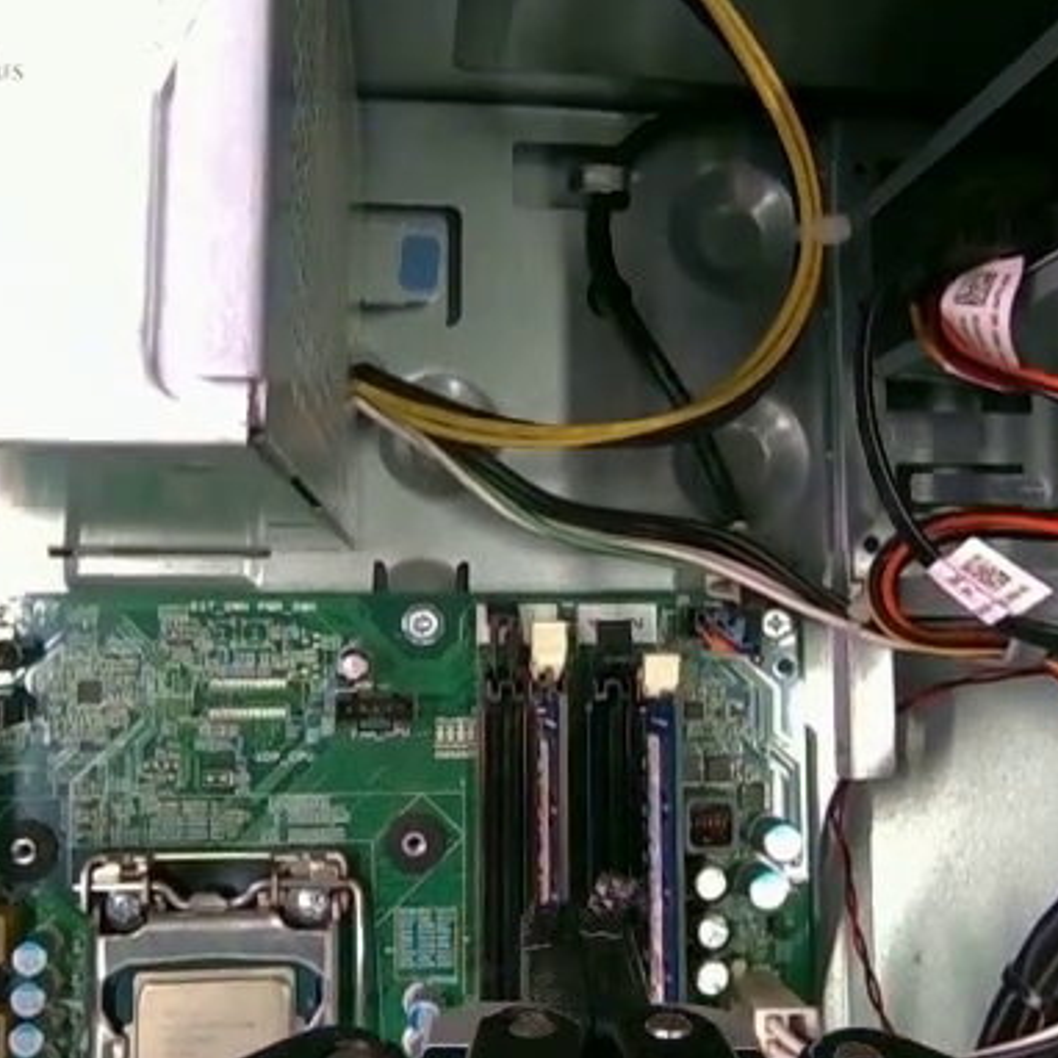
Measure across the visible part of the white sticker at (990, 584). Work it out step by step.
Real size ≈ 1.3 cm
Endpoints: (954, 555), (1023, 610)
Apparent size = √((1023 - 954)² + (610 - 555)²) = 88 px
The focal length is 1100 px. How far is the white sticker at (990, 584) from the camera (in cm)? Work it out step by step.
Depth = focal length × real size / apparent size = 1100 × 1.3 / 88 = 16.2 cm
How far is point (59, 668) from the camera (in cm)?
21.5
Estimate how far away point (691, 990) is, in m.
0.21
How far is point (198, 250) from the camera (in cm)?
8.1
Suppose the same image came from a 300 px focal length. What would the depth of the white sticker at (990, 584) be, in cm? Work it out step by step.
Depth = focal length × real size / apparent size = 300 × 1.3 / 88 = 4.4 cm
